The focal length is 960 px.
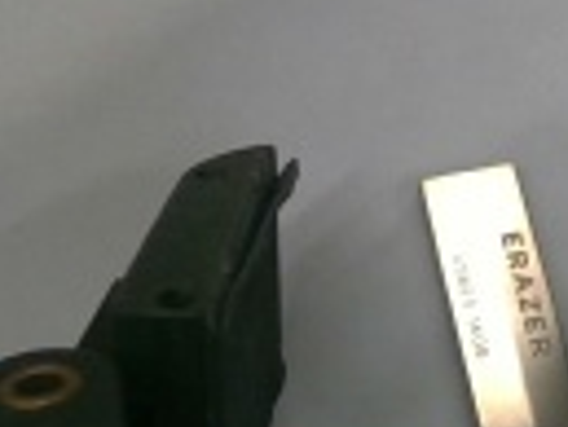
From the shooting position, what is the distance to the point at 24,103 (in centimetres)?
12.6

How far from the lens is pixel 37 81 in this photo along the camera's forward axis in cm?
12.7

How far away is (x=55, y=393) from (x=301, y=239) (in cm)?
5.5

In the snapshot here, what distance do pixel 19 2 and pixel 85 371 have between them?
76mm

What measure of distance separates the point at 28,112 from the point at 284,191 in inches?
1.43

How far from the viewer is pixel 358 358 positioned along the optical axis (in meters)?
0.114

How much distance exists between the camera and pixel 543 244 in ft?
0.384

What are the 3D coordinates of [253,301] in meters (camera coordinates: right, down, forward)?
(-0.002, 0.007, 0.083)

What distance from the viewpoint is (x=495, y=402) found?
0.110m

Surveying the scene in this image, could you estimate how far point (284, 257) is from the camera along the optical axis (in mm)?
118

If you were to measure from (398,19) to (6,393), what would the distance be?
79 millimetres

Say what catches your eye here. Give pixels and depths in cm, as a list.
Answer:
- USB stick (504, 323): 11.2 cm

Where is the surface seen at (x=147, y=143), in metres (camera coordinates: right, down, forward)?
(-0.017, -0.009, 0.124)

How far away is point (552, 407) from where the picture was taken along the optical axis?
109 millimetres

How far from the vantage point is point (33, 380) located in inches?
2.72
